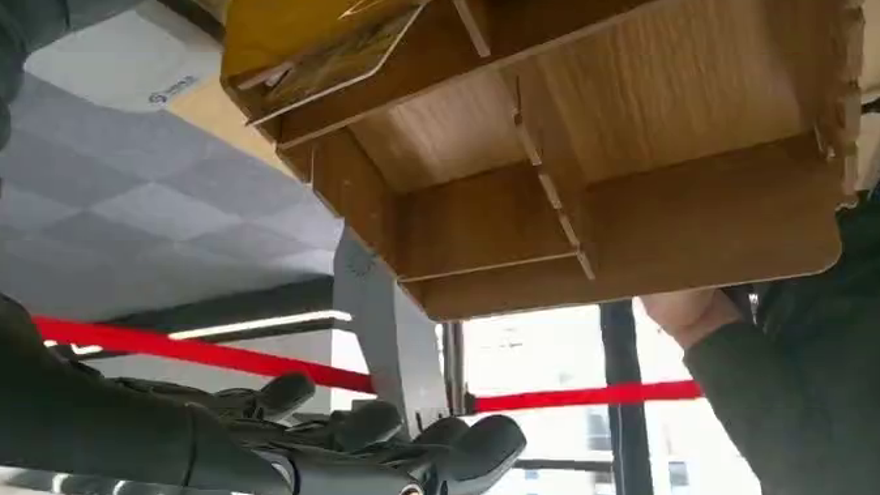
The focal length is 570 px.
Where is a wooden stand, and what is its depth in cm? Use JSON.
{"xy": [589, 148], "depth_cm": 26.6}
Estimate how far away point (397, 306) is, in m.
1.39
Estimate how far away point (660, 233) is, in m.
0.26
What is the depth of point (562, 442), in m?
3.39
